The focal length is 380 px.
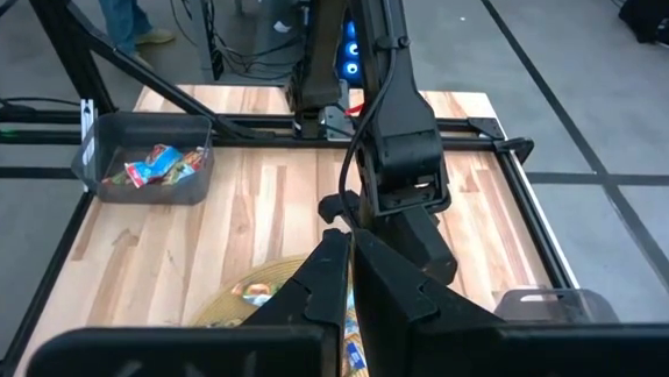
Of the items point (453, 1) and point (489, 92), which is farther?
point (453, 1)

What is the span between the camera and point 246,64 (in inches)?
74.56

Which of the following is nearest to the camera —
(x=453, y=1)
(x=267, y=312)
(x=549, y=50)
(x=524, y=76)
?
(x=267, y=312)

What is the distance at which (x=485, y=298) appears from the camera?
555 mm

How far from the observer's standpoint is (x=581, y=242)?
5.434 feet

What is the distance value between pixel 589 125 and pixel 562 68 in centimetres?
57.8

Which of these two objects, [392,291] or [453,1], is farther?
[453,1]

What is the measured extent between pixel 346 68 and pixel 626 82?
6.161 ft

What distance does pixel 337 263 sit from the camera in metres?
0.082

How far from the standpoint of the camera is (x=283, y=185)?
0.660 meters

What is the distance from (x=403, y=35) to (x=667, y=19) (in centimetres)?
343.4

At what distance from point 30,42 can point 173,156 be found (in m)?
2.507

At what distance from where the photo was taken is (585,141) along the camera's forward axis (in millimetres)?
2088

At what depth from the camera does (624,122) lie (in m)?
2.221

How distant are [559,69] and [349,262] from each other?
2966 millimetres

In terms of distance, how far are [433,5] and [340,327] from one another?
3.389 meters

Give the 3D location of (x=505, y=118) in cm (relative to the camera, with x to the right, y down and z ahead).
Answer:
(96.1, -39.7, 216.2)

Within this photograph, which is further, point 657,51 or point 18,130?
point 657,51

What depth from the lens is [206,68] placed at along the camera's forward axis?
1707 mm

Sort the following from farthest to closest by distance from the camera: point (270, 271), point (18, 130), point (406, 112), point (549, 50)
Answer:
point (549, 50) > point (18, 130) > point (270, 271) > point (406, 112)

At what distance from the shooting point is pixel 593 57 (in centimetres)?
266.3

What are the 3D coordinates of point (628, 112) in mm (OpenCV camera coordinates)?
(1744, -452, 2290)

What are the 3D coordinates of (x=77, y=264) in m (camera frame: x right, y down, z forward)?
(-0.375, 0.111, 0.535)
